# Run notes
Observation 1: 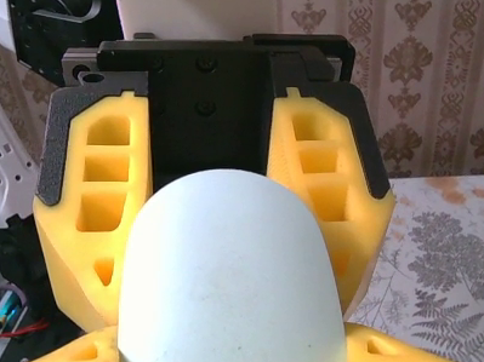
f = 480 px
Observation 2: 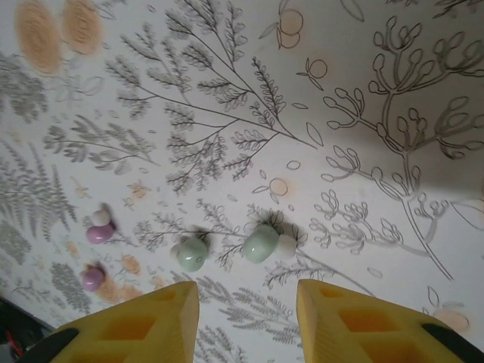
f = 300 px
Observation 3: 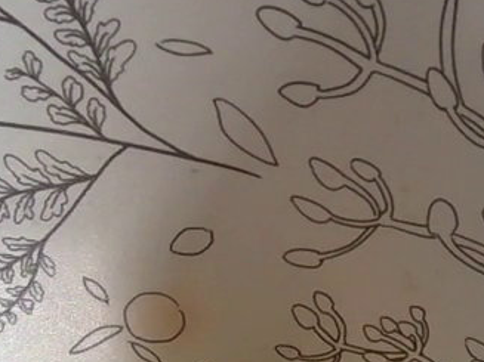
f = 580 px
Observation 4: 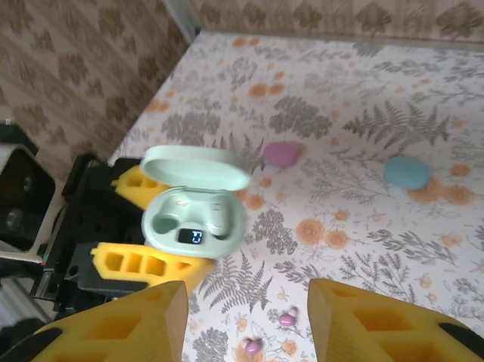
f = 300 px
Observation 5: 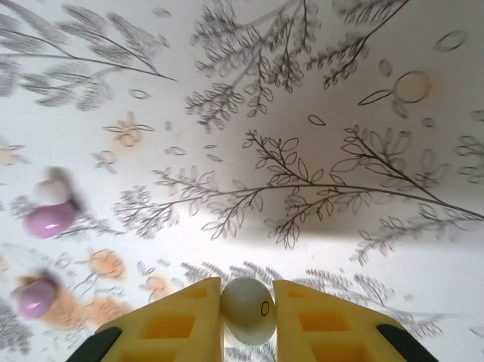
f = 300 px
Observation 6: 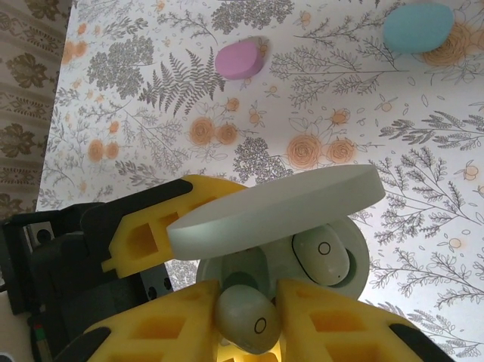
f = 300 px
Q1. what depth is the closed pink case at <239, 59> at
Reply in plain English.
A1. Depth: 36.3 centimeters.

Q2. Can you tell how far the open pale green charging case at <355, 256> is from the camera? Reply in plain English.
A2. Estimated at 9.8 centimeters.

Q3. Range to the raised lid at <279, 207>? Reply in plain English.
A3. Its depth is about 6.2 centimeters.

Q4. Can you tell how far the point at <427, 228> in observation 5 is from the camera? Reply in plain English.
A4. That's 10.0 centimeters.

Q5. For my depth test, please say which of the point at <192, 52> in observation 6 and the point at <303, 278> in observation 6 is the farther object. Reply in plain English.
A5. Farther: the point at <192, 52> in observation 6

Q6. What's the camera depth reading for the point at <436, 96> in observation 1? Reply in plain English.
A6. About 72.2 centimeters.

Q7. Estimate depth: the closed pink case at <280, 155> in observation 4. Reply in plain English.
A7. Maybe 50.4 centimeters.

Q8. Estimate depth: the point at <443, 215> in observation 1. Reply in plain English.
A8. Close to 63.6 centimeters.

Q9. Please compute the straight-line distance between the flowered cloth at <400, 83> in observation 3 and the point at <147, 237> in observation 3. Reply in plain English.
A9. ~4.0 centimeters

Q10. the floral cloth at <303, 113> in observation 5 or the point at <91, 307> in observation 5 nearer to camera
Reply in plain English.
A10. It looks like the floral cloth at <303, 113> in observation 5 is nearer.

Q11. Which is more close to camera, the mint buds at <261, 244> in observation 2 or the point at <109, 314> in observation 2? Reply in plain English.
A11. Going with the point at <109, 314> in observation 2.

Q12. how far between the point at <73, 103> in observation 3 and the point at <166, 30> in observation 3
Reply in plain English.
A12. About 1.6 centimeters, straight-line.

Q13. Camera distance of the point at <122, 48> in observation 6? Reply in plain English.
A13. The depth is 49.3 centimeters.

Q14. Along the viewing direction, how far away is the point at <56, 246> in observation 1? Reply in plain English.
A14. 10.0 centimeters from the camera.

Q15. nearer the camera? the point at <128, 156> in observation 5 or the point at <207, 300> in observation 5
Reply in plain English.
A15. The point at <207, 300> in observation 5 is in front.

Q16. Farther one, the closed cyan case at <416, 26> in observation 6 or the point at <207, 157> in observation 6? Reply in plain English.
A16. The point at <207, 157> in observation 6, it's more distant.

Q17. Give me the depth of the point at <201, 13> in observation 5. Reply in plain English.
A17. Looks like 8.8 centimeters.

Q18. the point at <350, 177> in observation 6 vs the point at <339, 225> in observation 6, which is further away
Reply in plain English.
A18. That would be the point at <339, 225> in observation 6.

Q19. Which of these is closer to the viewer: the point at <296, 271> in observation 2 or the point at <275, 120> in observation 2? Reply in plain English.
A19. The closer one is the point at <275, 120> in observation 2.

